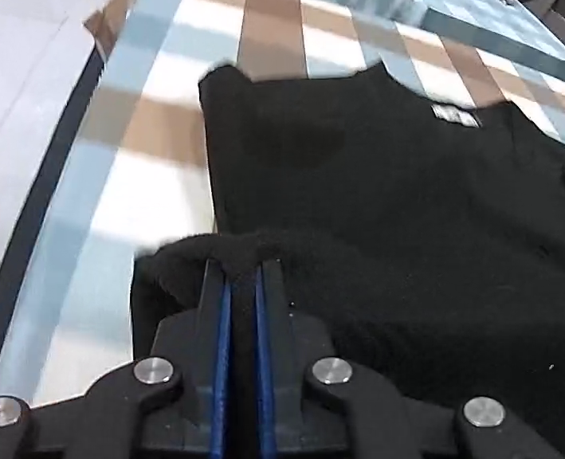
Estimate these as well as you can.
### For the black garment at (416,189) and the spot at pixel (327,394), how much farther from the camera is the first (centimeters)? Roughly is fine.
about 27 centimetres

### For the checked desk at (161,61) and the spot at pixel (30,445), how much farther from the camera is the first (centimeters)? Roughly is fine.
about 33 centimetres

### For the spot at pixel (25,69) and the spot at pixel (118,16), how much farther from the camera is the first (centimeters)? Roughly is fine.
about 62 centimetres

### For the spot at pixel (273,58) and the spot at pixel (421,174), how much farther from the camera is the first (centimeters)? Roughly is fine.
about 9 centimetres

### Depth reading at the spot at pixel (483,237) (centimeters)? Roughly is fine.
about 33 centimetres

